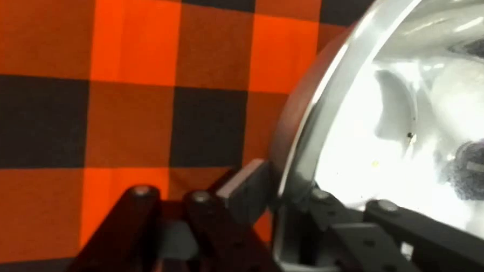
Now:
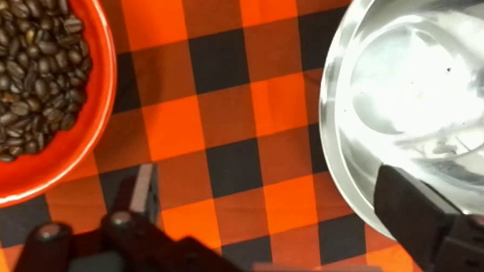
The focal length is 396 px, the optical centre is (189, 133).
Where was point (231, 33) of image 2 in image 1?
[68, 84]
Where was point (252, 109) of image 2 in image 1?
[79, 209]
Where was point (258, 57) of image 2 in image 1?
[104, 131]
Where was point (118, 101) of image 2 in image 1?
out of view
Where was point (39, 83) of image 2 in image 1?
out of view
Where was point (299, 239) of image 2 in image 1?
out of view
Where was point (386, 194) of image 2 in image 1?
on the gripper
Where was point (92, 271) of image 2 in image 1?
on the gripper
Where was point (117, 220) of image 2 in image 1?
on the gripper
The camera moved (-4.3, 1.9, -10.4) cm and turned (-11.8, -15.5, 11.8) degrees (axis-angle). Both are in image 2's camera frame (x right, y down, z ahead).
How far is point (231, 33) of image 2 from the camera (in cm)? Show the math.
In image 1: (68, 84)
Lens distortion: small
Without the rotation = (68, 84) rotated by (11.8, 15.5, -11.8) degrees = (160, 18)
Disparity in x = 160 - 231 = -71 px
Pixels from centre = 160 - 189 = -29 px
Depth = (focal length * move right - pixels from centre * move ahead) / disparity = (396 * (-4.3) - (-29) * (-10.4)) / (-71) = (-1702.8 - 301.6) / (-71) = -2004.4 / (-71) = 28.2 cm
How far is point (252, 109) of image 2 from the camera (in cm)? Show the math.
In image 1: (79, 209)
Lens distortion: small
Without the rotation = (79, 209) rotated by (11.8, 15.5, -11.8) degrees = (198, 134)
Disparity in x = 198 - 252 = -54 px
Pixels from centre = 198 - 189 = 9 px
Depth = (focal length * move right - pixels from centre * move ahead) / disparity = (396 * (-4.3) - 9 * (-10.4)) / (-54) = (-1702.8 - (-93.6)) / (-54) = -1609.2 / (-54) = 29.8 cm
